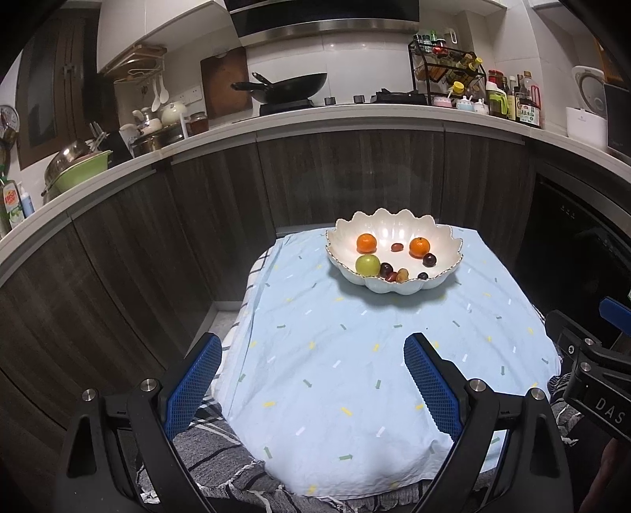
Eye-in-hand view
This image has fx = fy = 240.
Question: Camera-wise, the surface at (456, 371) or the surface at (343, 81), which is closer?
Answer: The surface at (456, 371).

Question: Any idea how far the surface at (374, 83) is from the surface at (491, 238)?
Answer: ~91.1 centimetres.

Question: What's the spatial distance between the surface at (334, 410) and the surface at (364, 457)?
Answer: ~7.3 centimetres.

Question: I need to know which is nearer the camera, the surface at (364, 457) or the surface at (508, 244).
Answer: The surface at (364, 457).

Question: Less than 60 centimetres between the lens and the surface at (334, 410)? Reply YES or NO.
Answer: YES.

